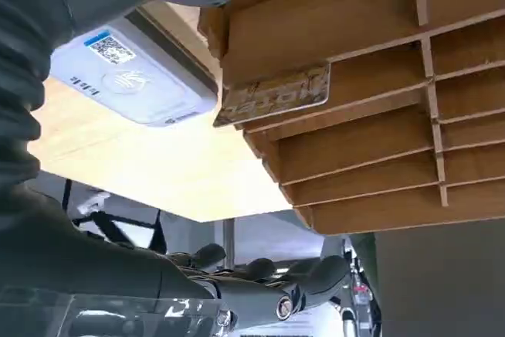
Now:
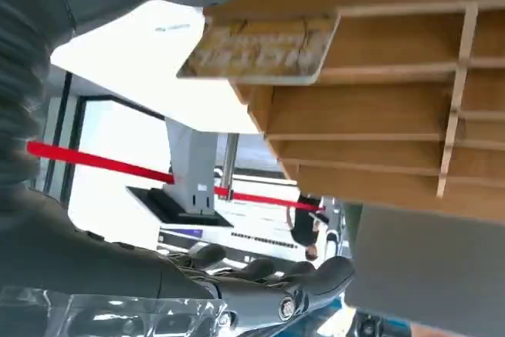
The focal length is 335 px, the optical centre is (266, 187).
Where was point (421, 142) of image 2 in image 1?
[415, 158]
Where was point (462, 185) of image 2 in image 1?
[461, 190]
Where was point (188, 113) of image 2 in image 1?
[188, 203]
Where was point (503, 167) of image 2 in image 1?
[489, 165]
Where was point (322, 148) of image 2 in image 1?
[330, 187]
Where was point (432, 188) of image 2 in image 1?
[436, 202]
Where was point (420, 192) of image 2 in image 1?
[426, 208]
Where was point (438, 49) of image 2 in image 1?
[408, 77]
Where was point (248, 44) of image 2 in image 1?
[266, 93]
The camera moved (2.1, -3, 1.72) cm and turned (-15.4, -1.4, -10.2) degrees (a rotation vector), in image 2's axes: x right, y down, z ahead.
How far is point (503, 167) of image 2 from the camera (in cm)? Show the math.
Match in image 1: (489, 165)
Lens distortion: small
Without the rotation = (489, 165) rotated by (15.4, 1.4, 10.2) degrees = (519, 114)
Parallax in y = 114 - 167 = -53 px
Pixels from centre = 114 - 187 = -73 px
Depth = (focal length * move down - pixels from centre * move ahead) / parallax = (335 * (-3) - (-73) * 1.72) / (-53) = (-1005 - (-125.56)) / (-53) = -879.44 / (-53) = 16.6 cm
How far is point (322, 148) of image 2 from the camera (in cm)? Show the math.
Match in image 1: (330, 187)
Lens distortion: small
Without the rotation = (330, 187) rotated by (15.4, 1.4, 10.2) degrees = (348, 108)
Parallax in y = 108 - 148 = -40 px
Pixels from centre = 108 - 187 = -79 px
Depth = (focal length * move down - pixels from centre * move ahead) / parallax = (335 * (-3) - (-79) * 1.72) / (-40) = (-1005 - (-135.88)) / (-40) = -869.12 / (-40) = 21.7 cm
